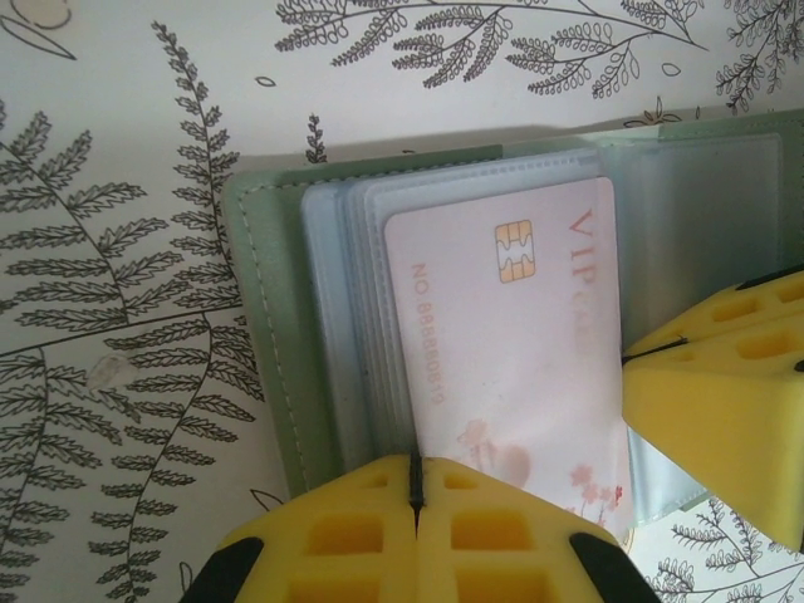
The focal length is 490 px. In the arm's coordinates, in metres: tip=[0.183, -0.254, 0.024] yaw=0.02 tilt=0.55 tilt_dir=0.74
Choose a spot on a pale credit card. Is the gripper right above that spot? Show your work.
Pale credit card: at (506, 289)
Going straight down, the gripper lands at: (391, 457)
Error right in the picture ≈ 0.019 m
Error up in the picture ≈ 0.037 m
Picture right, in the arm's axes = (cos(yaw), sin(yaw)) = (cos(0.02), sin(0.02)) = (1.000, 0.020)
Picture up, in the arm's axes = (-sin(yaw), cos(yaw)) = (-0.020, 1.000)
Move = error right × picture right + error up × picture up = 0.019 × (1.000, 0.020) + 0.037 × (-0.020, 1.000) = (0.018, 0.037) m
Target = tip + move = (0.183, -0.254) + (0.018, 0.037) = (0.201, -0.217) m
Distance to move = √(0.018² + 0.037²) = 0.041 m
Lined up (within 0.02 m)? 0.041 ≥ 0.02, so no
